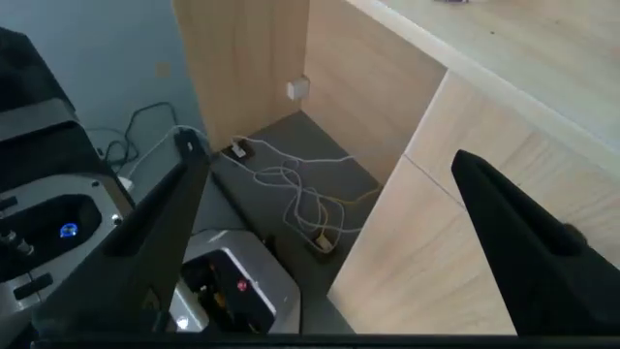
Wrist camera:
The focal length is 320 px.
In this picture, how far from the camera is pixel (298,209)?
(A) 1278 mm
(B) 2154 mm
A
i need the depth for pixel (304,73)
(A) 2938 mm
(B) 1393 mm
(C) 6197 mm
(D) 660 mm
B
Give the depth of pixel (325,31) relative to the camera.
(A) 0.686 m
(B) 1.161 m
B
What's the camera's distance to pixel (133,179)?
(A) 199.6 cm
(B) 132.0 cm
B
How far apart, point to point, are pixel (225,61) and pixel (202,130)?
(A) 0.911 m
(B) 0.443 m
B
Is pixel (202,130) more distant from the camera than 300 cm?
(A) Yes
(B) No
B
